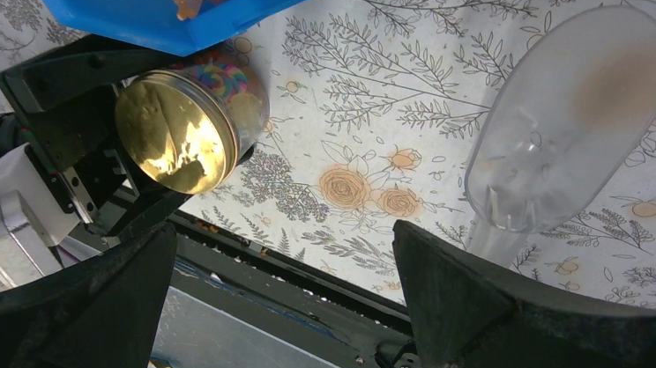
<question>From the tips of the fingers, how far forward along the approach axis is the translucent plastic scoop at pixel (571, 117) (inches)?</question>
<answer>3.0 in</answer>
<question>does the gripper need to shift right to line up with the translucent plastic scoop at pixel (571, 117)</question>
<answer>yes</answer>
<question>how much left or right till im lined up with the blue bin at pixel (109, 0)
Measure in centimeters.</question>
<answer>7.5 cm to the left</answer>
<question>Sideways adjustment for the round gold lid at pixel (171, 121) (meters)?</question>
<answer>0.069 m to the left</answer>
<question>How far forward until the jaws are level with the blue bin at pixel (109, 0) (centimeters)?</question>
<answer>8.2 cm</answer>
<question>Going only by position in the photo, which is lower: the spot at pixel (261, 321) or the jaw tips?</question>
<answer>the spot at pixel (261, 321)</answer>
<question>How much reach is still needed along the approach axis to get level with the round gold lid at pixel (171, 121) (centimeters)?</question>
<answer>9.4 cm</answer>
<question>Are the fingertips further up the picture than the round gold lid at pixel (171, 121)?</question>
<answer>no</answer>
